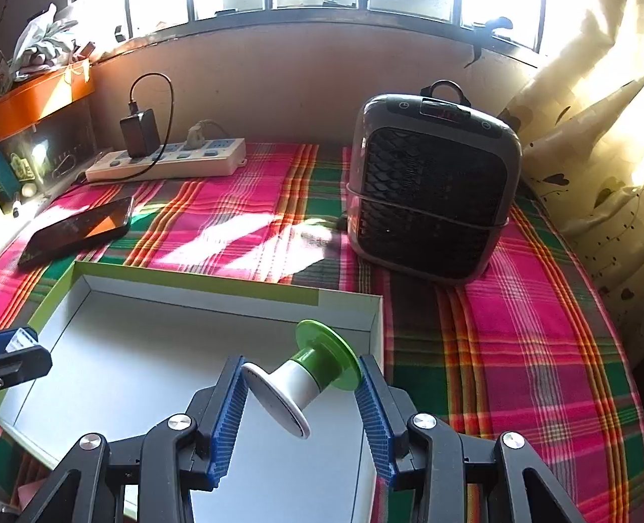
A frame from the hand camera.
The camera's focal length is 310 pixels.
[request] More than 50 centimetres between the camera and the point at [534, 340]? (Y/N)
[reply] N.
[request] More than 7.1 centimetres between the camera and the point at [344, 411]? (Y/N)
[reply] Y.
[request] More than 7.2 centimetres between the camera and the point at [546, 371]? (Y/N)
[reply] Y.
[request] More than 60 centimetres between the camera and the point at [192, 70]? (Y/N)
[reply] N.
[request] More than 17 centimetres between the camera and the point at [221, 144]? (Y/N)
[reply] Y.
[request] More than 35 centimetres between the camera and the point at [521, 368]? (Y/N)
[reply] N.
